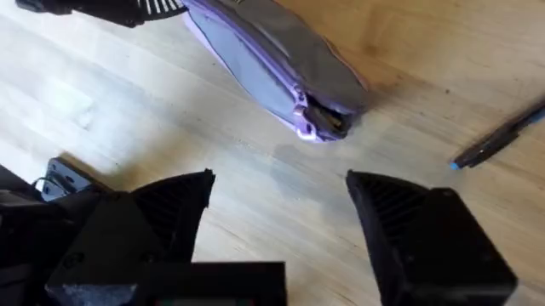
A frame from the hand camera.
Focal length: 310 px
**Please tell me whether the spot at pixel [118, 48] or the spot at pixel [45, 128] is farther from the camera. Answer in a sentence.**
Between the spot at pixel [45, 128] and the spot at pixel [118, 48], the one that lies farther from the camera is the spot at pixel [45, 128].

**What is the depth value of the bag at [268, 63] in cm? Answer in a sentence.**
From the viewpoint of this photo, the bag at [268, 63] is 24.4cm away.

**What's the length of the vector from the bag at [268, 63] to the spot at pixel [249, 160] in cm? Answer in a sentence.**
Taking depth into account, the bag at [268, 63] and the spot at pixel [249, 160] are 14.5cm apart.

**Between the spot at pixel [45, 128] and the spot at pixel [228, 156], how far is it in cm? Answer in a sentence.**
The 3D distance between the spot at pixel [228, 156] and the spot at pixel [45, 128] comes to 29.6cm.

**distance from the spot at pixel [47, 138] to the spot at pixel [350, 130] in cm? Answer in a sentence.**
The segment joining the spot at pixel [47, 138] and the spot at pixel [350, 130] has a length of 43.5cm.

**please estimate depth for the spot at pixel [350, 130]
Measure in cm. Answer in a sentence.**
From the viewpoint of this photo, the spot at pixel [350, 130] is 32.1cm away.

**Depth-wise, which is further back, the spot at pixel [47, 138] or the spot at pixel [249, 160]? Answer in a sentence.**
Of the spot at pixel [47, 138] and the spot at pixel [249, 160], the more remote from the camera is the spot at pixel [47, 138].

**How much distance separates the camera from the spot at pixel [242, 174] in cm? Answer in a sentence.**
The spot at pixel [242, 174] appears at a camera distance of 36.8cm.

